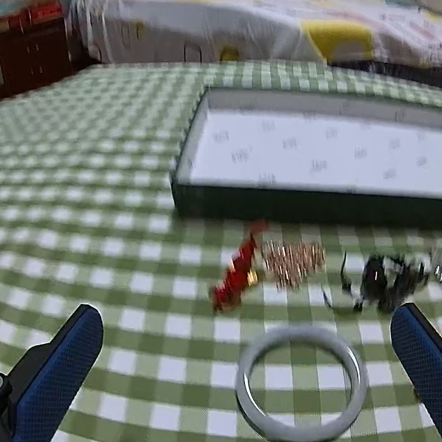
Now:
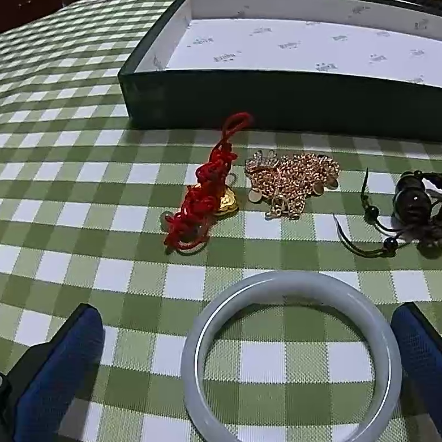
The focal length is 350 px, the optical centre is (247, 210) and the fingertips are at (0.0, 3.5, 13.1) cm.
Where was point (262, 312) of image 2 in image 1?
[277, 350]
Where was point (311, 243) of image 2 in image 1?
[307, 305]
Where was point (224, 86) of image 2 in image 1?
[248, 195]
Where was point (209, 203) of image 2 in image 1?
[241, 280]
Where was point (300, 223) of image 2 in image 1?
[299, 292]
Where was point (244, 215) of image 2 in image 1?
[263, 287]
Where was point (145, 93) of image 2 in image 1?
[187, 193]
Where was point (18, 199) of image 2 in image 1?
[91, 267]
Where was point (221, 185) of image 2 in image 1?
[249, 269]
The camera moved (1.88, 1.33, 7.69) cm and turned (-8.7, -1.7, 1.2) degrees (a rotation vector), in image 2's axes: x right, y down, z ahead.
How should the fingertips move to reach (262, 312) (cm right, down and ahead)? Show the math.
In image 1: (277, 350)
Lens distortion: too large to triangulate
Estimated depth ≈ 11.7 cm
Right of the camera = (x − centre x) × depth ÷ focal length = (262 − 247) × 11.7 ÷ 350 = 0.5 cm
Down from the camera = (y − centre y) × depth ÷ focal length = (312 − 210) × 11.7 ÷ 350 = 3.4 cm
Offset = (right, down, depth) − fingertips = (0.5, 3.4, 11.7) − (0.0, 3.5, 13.1) = (0.5, -0.1, -1.4) cm
If I closed now, would that point be between the fingertips? yes
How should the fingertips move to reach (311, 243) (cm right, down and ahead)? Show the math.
In image 1: (307, 305)
Lens distortion: small
Corrected for the turn = (307, 305) rotated by (8.7, 1.7, -1.2) degrees = (317, 249)
Disparity in x = 317 − 311 = 6 px, too small to triangulate
Estimated depth ≈ 13.7 cm
Right of the camera = (x − centre x) × depth ÷ focal length = (311 − 247) × 13.7 ÷ 350 = 2.5 cm
Down from the camera = (y − centre y) × depth ÷ focal length = (243 − 210) × 13.7 ÷ 350 = 1.3 cm
Offset = (right, down, depth) − fingertips = (2.5, 1.3, 13.7) − (0.0, 3.5, 13.1) = (2.5, -2.2, 0.6) cm
If I closed now, would that point be between the fingertips? no
